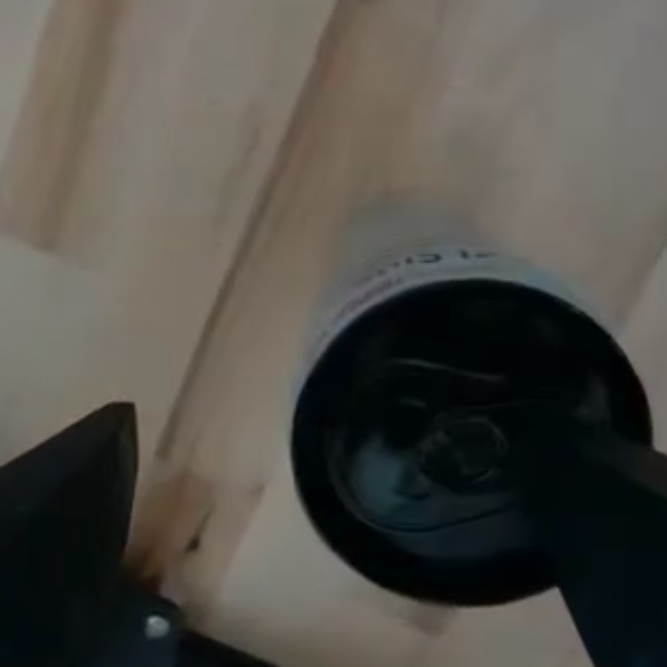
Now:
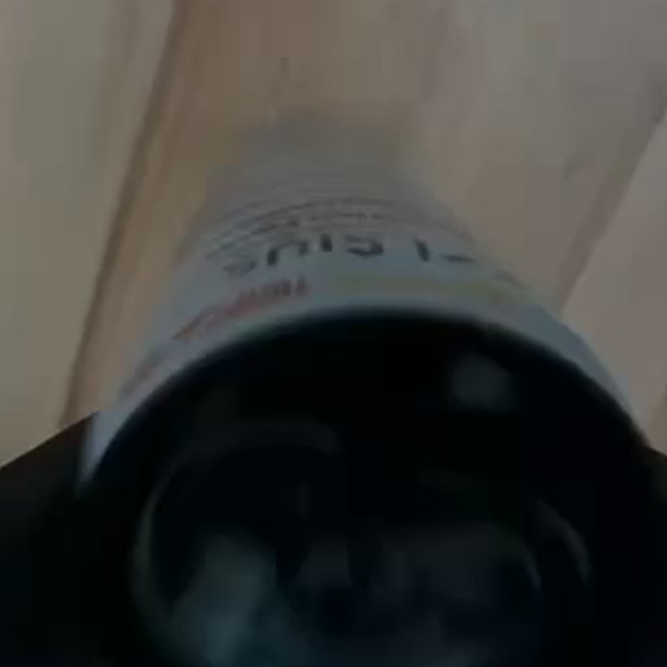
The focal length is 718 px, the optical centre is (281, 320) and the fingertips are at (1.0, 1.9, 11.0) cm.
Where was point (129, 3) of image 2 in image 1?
[254, 115]
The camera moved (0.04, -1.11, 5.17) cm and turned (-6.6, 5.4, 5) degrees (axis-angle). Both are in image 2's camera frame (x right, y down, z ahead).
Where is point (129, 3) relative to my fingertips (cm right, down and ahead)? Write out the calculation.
Same point in image 1: (254, 115)
Lens distortion: small
Corrected for the turn = (254, 115) rotated by (6.6, -5.4, -5) degrees = (161, 26)
Parallax in x = 161 − 129 = 32 px
Pixels from centre = 161 − 281 = -120 px
Depth = (focal length × move right − pixels from centre × move ahead) / parallax = (718 × 0.04 − (-120) × 5.17) / 32 = (28.72 − (-620.4)) / 32 = 649.12 / 32 = 20.3 cm
Right of the camera = (x − centre x) × depth / focal length = (129 − 281) × 20.3 / 718 = -4.3 cm
Down from the camera = (y − centre y) × depth / focal length = (3 − 320) × 20.3 / 718 = -9.0 cm
Offset = (right, down, depth) − fingertips = (-4.3, -9.0, 20.3) − (1.0, 1.9, 11.0) = (-5.3, -10.9, 9.3) cm
Would the fingertips close on that exact spot? no
